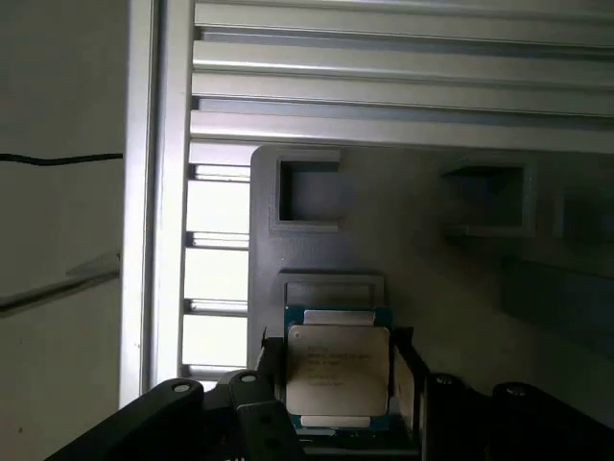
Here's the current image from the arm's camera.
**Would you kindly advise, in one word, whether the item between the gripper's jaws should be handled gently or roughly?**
Gently

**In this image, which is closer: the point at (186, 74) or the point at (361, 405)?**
The point at (361, 405)

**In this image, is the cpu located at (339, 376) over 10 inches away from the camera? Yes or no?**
No

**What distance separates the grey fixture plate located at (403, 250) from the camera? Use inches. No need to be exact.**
8 inches

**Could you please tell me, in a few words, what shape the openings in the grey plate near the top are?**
Roughly square

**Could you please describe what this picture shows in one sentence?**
A black robotic gripper holds a computer processor with a silver metal lid over a grey plate with recesses, next to silver metal rails.

